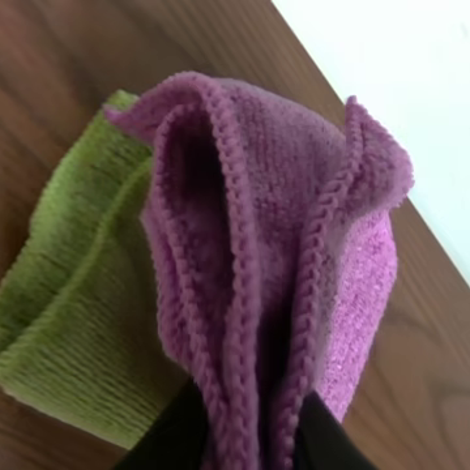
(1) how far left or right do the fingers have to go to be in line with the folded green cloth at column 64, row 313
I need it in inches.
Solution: Something like 2.0 inches left.
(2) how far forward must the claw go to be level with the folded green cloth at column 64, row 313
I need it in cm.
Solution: Something like 3.0 centimetres.
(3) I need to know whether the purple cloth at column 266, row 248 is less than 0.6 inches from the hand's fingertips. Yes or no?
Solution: no
